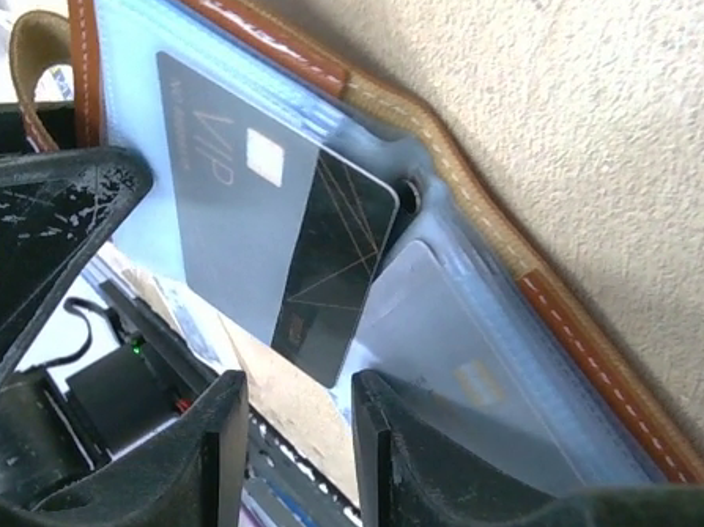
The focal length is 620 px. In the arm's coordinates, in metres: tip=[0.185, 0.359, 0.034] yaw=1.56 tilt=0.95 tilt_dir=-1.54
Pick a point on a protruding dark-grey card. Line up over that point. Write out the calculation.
Protruding dark-grey card: at (248, 228)
Going straight down, the gripper lands at: (335, 358)
Gap right in the picture: about -0.023 m
Gap up in the picture: about 0.030 m
Picture right, in the arm's axes = (cos(yaw), sin(yaw)) = (cos(1.56), sin(1.56)) = (0.011, 1.000)
Picture up, in the arm's axes = (-sin(yaw), cos(yaw)) = (-1.000, 0.011)
Move = gap right * picture right + gap up * picture up = -0.023 * (0.011, 1.000) + 0.030 * (-1.000, 0.011) = (-0.030, -0.023) m
New position = tip + move = (0.185, 0.359) + (-0.030, -0.023) = (0.155, 0.336) m
Length of the move = sqrt((-0.030)^2 + (-0.023)^2) = 0.038 m
Lined up before the move (within 0.02 m)? 0.038 >= 0.02, so no
